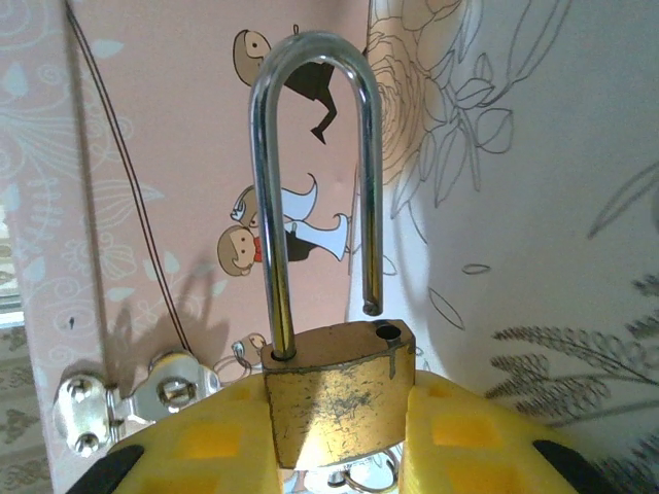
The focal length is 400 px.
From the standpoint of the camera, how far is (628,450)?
60mm

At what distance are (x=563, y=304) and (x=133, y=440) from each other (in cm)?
7.6

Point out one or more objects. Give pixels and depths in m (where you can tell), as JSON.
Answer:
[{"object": "thin wire ring", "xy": [362, 479]}, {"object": "brass padlock", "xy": [335, 396], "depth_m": 0.083}, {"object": "pink tin", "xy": [154, 207]}]

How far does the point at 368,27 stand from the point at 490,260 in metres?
0.074

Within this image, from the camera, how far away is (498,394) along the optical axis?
0.267 ft

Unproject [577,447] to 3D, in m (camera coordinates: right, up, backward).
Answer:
(0.039, -0.032, -0.063)

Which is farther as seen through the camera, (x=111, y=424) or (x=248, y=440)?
(x=111, y=424)

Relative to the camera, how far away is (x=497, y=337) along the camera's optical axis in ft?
0.264

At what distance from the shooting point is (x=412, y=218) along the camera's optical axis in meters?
0.101

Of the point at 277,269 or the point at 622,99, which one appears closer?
the point at 622,99

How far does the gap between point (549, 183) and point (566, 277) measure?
0.016 meters

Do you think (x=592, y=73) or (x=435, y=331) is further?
(x=435, y=331)

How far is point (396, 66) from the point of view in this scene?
3.99 inches

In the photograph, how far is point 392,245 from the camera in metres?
0.109

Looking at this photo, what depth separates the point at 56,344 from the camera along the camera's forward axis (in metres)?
0.118

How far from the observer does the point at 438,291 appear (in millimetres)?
95

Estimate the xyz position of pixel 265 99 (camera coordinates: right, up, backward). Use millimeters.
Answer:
(-12, 27, -73)

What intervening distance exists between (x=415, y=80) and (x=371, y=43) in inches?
0.93
